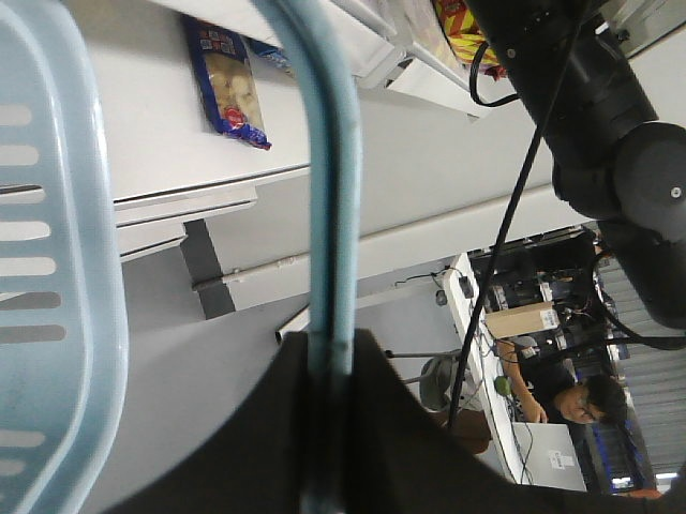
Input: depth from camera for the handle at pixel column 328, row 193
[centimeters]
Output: About 9.6 centimeters
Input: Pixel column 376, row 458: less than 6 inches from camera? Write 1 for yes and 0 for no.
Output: 1
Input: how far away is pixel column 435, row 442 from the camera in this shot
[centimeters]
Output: About 7.8 centimeters
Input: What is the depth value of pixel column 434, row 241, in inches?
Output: About 53.3 inches
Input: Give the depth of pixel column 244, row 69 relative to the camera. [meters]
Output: About 0.753 meters
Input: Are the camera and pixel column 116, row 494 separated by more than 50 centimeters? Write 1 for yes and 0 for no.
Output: 1
